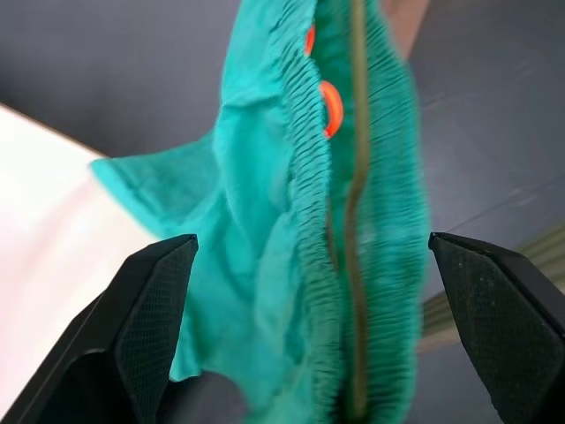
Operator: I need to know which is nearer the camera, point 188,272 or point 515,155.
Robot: point 188,272
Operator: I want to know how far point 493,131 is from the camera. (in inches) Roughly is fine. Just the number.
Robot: 34
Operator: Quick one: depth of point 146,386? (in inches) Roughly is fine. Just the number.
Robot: 3
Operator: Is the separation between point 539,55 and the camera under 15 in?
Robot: no
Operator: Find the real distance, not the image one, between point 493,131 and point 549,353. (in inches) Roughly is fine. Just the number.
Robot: 38
